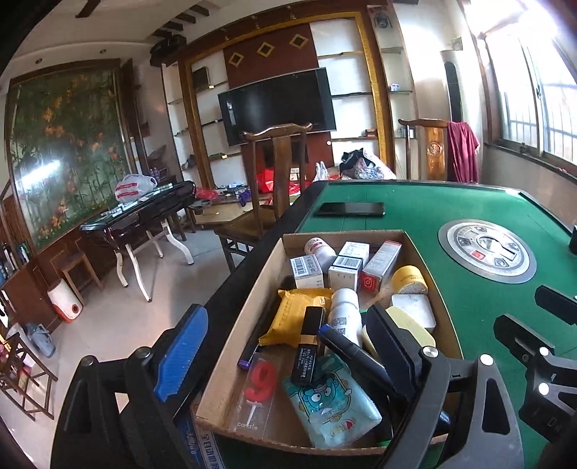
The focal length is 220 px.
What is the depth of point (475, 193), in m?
0.496
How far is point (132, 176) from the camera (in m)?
1.414
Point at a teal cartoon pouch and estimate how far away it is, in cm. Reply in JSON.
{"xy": [335, 411], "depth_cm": 12.0}
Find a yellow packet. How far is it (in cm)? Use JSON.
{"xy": [285, 328], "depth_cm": 19.4}
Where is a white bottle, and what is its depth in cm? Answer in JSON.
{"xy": [325, 254], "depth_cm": 28.8}
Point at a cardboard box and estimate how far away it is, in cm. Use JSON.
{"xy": [345, 269], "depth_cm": 24.6}
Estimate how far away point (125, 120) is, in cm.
216.0
